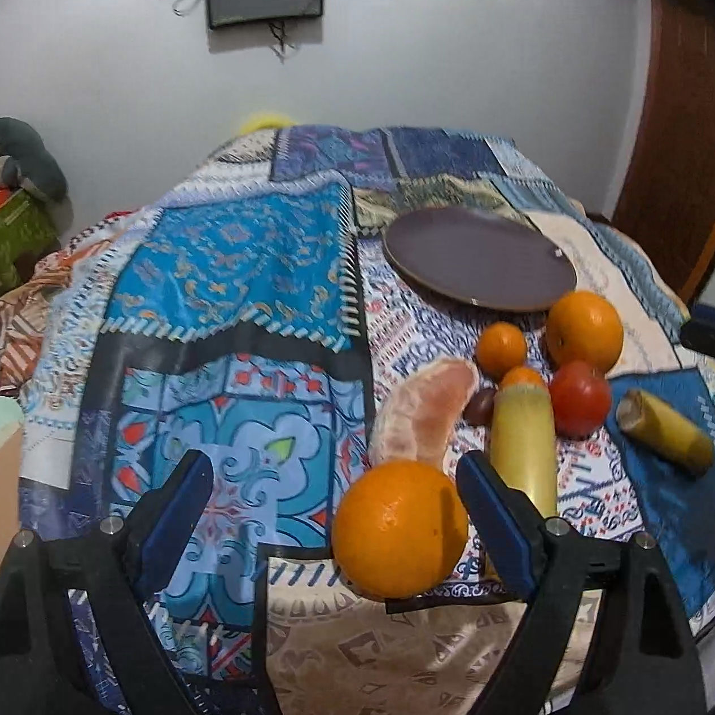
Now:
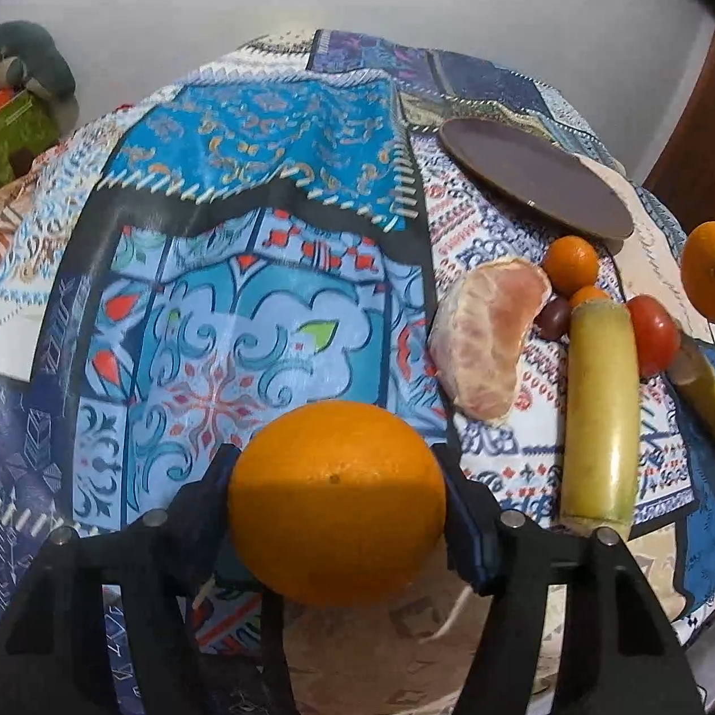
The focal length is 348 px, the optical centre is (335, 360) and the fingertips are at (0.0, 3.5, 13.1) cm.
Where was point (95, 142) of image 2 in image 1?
[93, 285]
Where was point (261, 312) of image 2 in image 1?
[236, 439]
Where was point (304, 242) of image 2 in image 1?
[264, 378]
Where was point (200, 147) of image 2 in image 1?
[178, 291]
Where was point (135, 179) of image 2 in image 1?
[130, 325]
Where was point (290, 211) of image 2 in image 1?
[252, 351]
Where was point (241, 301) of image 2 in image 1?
[221, 433]
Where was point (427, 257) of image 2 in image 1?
[367, 370]
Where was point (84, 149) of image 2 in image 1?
[84, 291]
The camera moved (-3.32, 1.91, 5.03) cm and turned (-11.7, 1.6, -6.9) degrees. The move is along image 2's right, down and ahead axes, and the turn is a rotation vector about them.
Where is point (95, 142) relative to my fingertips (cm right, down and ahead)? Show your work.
Same point in image 1: (93, 285)
Lens distortion: too large to triangulate
Depth ≈ 16.9 cm
Right of the camera ≈ -17.5 cm
Down from the camera ≈ -15.9 cm
Offset = (right, down, depth) - fingertips = (-17.5, -15.9, 16.9) - (0.0, 3.5, 13.1) = (-17.5, -19.4, 3.8) cm
Between the fingers? no
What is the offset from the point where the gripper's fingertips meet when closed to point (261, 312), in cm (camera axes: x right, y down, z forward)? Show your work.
Same point in image 1: (236, 439)
Lens distortion: too large to triangulate
Depth ≈ 13.9 cm
Right of the camera ≈ -3.1 cm
Down from the camera ≈ -2.0 cm
Offset = (right, down, depth) - fingertips = (-3.1, -2.0, 13.9) - (0.0, 3.5, 13.1) = (-3.1, -5.5, 0.8) cm
Between the fingers? no
